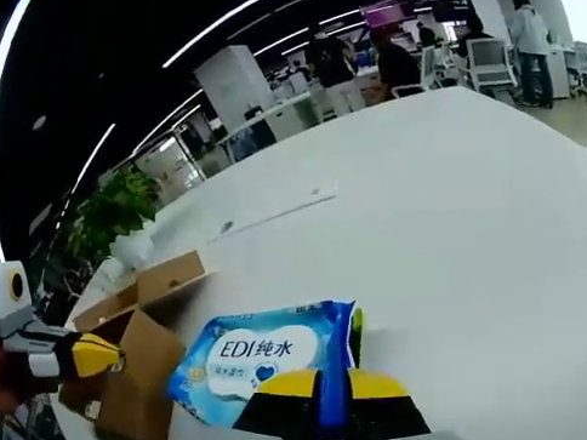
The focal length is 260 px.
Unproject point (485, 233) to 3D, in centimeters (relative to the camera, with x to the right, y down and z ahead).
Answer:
(18.9, 0.8, 20.3)

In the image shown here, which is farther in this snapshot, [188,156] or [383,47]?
[188,156]

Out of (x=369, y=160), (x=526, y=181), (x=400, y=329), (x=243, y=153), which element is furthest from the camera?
(x=243, y=153)

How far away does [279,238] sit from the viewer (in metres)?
0.39

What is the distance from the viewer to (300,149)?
76.4 cm

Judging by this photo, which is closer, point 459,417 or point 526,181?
point 459,417

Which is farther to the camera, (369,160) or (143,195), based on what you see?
(143,195)

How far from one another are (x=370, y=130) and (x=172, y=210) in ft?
3.04

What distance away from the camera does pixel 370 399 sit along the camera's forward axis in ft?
0.23

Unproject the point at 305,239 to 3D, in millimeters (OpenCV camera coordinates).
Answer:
(16, 27, 355)

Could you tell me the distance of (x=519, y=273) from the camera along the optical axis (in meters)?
0.15

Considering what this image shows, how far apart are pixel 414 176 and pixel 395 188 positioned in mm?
39

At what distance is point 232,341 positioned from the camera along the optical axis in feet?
0.70

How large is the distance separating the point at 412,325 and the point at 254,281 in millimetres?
218

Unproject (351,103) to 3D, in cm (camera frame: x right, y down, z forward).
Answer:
(57.5, -127.1, 252.1)

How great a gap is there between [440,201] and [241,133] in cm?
407.8

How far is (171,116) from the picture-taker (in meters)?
5.37

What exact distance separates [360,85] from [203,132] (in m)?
4.30

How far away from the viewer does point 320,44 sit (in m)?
2.18

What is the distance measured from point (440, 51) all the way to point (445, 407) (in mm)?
3455

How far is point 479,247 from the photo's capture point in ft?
0.64

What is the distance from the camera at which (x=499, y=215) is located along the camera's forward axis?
0.21 metres

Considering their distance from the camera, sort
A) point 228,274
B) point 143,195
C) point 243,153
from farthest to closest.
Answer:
1. point 243,153
2. point 143,195
3. point 228,274
